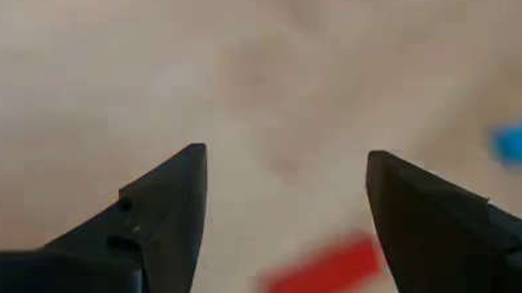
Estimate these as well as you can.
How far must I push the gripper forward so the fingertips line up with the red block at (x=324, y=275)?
10.4 cm

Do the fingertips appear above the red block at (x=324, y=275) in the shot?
yes

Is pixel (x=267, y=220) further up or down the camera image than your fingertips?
down

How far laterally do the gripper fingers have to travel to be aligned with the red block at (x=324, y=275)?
right by 2.8 cm

